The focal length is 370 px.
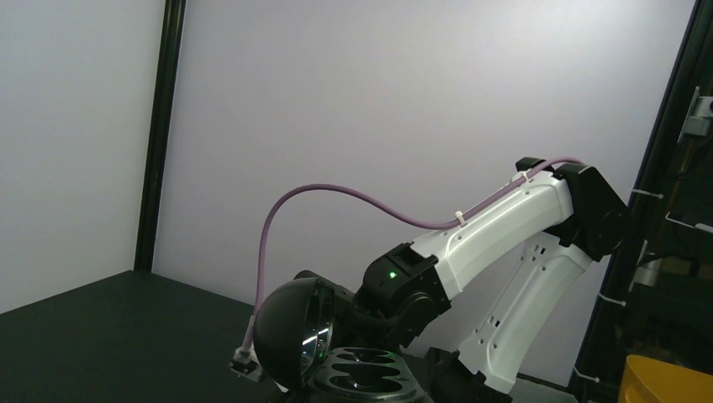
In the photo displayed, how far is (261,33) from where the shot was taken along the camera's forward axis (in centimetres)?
76.6

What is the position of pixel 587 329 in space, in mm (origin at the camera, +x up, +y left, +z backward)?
(-243, -442, -702)

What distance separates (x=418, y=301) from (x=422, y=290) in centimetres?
1.5

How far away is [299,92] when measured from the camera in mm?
763

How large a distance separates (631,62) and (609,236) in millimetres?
409

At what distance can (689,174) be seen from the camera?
2.025 ft

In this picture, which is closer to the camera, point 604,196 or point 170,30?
point 604,196

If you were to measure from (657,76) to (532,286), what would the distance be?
1.615ft

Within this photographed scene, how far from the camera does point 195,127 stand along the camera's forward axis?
82.9cm

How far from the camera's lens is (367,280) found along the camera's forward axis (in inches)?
14.94

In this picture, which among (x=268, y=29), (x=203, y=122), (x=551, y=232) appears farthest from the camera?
(x=203, y=122)

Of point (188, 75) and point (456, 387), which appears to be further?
point (188, 75)

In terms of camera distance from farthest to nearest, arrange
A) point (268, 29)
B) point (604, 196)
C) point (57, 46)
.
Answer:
point (268, 29) → point (57, 46) → point (604, 196)

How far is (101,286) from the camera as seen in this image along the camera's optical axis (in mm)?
751

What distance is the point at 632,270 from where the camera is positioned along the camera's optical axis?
66.1 centimetres

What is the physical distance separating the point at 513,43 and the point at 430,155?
0.832ft

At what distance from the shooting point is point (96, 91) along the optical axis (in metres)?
0.68

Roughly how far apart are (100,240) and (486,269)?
0.81 m

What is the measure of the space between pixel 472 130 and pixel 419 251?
40.9cm

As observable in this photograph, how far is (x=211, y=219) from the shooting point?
84.1 centimetres

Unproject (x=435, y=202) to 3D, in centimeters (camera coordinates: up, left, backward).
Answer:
(0.3, -15.3, -73.4)

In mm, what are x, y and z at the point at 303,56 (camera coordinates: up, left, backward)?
(305, 116, -752)

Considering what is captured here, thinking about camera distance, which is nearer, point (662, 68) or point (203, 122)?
point (662, 68)
